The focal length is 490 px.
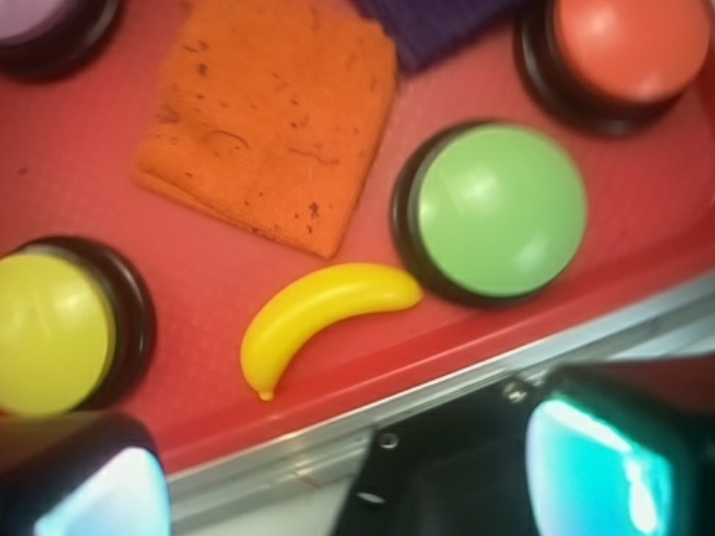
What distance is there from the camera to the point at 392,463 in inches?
8.26

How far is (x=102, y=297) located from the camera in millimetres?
200

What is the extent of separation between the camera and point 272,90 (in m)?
0.21

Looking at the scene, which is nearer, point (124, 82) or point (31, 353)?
point (31, 353)

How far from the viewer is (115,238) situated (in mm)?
225

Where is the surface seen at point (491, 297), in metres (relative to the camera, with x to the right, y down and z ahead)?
(0.056, 0.012, 0.205)

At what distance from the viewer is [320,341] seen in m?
0.23

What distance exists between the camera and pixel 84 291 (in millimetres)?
197

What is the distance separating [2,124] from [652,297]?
0.32 m

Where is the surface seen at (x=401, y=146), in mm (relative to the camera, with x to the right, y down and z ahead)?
(21, -57, 227)

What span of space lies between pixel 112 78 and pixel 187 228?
8.2 cm

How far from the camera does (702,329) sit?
8.69 inches

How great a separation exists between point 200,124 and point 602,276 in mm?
195

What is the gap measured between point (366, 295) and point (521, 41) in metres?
0.14

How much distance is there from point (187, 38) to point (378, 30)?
83mm

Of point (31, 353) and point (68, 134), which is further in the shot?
point (68, 134)

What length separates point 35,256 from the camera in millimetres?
197

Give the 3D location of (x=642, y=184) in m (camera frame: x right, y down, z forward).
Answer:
(0.139, -0.041, 0.232)

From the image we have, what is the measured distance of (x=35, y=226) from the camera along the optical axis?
225mm

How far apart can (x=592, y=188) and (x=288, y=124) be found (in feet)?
0.48
